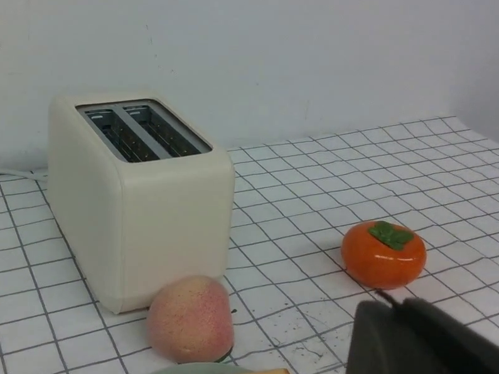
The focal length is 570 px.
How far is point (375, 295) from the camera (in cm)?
62.0
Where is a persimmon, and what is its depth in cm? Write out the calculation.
Position in the image: (384, 255)
Endpoints: (342, 255), (425, 255)
Size in the image = 425 - 342 = 83 px
Real size ≈ 8.5 cm
Distance = focal length * real size / size in the image = 570 * 8.5 / 83 = 58.4 cm
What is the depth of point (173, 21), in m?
0.785
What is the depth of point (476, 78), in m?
1.084
